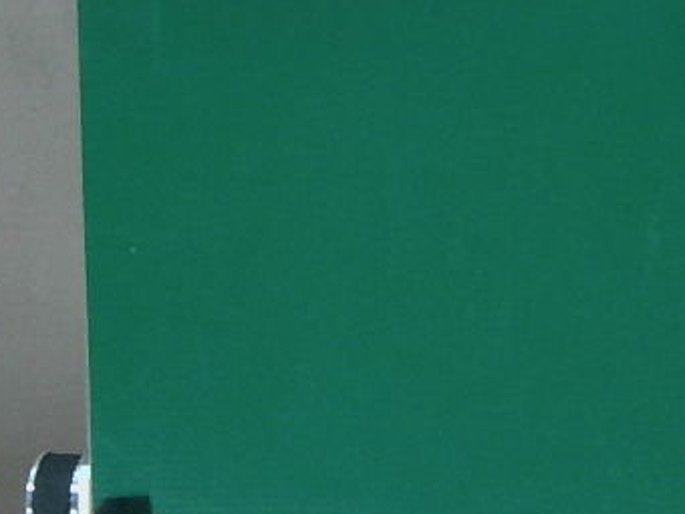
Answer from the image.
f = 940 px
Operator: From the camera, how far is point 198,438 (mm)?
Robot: Roughly 231 millimetres from the viewpoint.
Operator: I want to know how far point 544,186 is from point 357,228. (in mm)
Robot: Roughly 44 millimetres.
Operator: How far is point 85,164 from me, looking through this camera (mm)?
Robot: Depth: 216 millimetres.
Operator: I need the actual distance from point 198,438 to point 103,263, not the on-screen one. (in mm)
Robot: Somewhere around 48 millimetres.
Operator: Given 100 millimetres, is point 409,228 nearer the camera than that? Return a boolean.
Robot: false
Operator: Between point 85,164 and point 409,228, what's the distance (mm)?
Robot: It's about 76 millimetres.
